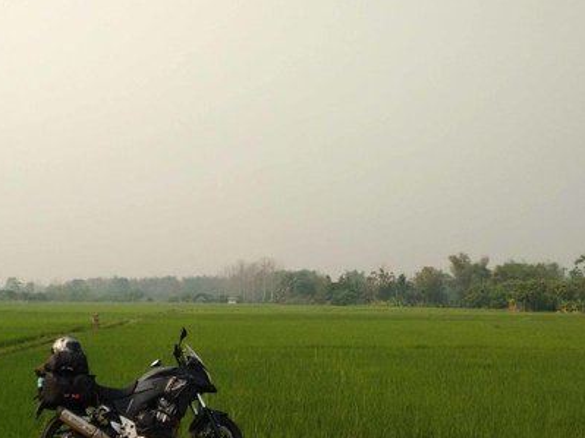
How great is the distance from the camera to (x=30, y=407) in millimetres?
12928

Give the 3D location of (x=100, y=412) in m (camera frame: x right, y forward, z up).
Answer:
(-1.62, 7.22, -1.64)

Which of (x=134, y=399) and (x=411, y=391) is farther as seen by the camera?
(x=411, y=391)

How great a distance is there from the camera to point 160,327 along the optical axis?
4487 cm

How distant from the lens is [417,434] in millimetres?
10831

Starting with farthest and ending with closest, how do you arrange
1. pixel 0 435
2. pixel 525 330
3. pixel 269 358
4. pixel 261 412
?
pixel 525 330 → pixel 269 358 → pixel 261 412 → pixel 0 435

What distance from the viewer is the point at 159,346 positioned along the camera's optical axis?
28903 mm

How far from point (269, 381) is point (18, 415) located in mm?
6747

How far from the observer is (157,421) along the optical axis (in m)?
7.32

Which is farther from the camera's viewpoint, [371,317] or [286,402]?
[371,317]

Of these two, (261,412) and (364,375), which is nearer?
(261,412)

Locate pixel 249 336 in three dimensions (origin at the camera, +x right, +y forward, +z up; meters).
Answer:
(-1.82, 36.90, -5.01)

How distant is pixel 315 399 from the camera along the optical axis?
583 inches

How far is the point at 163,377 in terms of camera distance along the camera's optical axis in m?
7.47

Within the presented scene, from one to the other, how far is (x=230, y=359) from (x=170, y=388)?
660 inches

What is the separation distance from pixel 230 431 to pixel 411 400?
7.61m

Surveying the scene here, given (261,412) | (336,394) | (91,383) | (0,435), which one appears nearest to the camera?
(91,383)

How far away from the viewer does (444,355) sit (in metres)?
27.2

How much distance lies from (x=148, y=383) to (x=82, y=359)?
2.08 feet

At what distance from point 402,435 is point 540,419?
2872 millimetres

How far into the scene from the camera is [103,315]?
225 ft

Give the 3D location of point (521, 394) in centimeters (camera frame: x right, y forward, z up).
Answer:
(414, 1596, -320)

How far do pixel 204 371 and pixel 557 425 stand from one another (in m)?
6.37
